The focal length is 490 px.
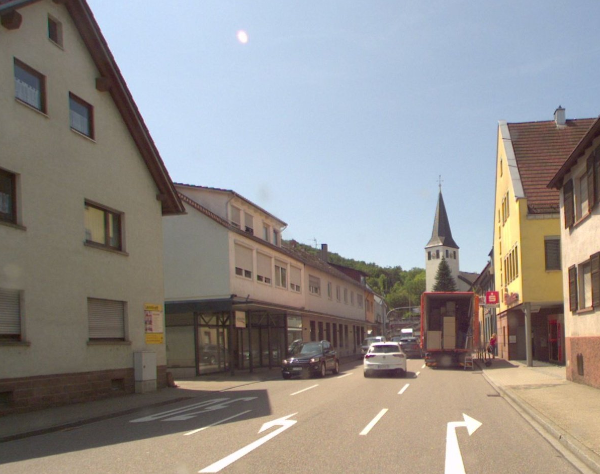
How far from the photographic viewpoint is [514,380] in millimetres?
15496

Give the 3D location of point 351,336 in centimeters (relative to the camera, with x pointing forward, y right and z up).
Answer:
(4477, 480, -899)

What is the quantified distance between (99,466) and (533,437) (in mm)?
6260

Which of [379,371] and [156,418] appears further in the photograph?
[379,371]

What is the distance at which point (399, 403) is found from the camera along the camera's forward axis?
11131 millimetres

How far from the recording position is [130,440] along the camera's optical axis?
895 cm

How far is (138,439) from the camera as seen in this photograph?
898 centimetres

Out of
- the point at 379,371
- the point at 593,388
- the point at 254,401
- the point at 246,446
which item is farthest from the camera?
the point at 379,371

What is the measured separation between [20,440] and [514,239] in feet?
71.1

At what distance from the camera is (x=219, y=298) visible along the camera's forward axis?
24.1 meters

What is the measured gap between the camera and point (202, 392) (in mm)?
17505

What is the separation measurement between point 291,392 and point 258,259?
12597mm

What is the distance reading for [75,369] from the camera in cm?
1517

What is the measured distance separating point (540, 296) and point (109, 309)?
17.8 meters

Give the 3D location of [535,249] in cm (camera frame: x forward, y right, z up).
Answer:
(2196, 1122, -38)

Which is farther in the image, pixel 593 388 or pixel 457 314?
pixel 457 314

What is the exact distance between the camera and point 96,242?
1762 centimetres

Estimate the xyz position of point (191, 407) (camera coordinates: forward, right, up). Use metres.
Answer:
(13.47, -2.88, -4.56)

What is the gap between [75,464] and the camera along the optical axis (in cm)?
712

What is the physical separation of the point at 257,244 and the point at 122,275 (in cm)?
1039

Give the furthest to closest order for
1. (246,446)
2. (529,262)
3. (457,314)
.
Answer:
1. (457,314)
2. (529,262)
3. (246,446)

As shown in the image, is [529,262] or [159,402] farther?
[529,262]

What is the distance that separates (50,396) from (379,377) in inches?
421
